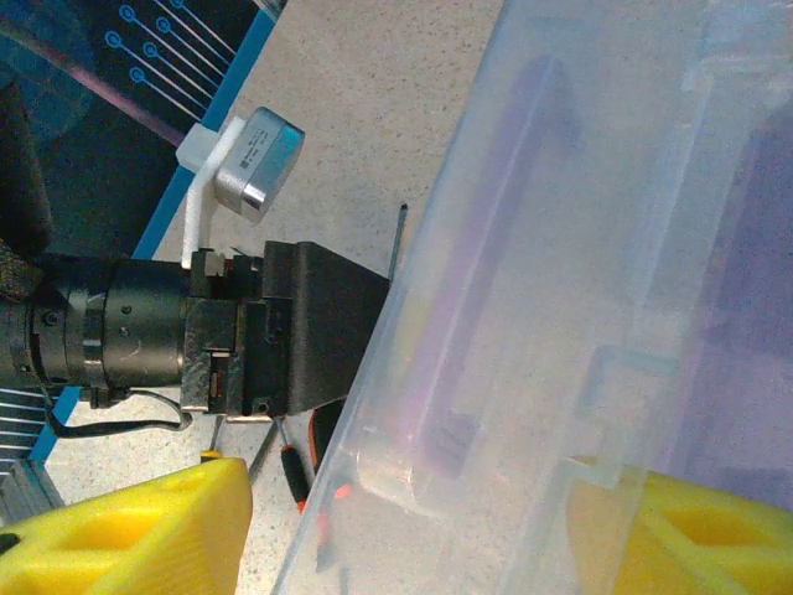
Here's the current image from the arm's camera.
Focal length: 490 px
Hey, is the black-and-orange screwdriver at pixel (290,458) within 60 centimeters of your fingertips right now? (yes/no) Yes
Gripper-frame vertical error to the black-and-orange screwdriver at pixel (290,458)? Down 20.3 centimeters
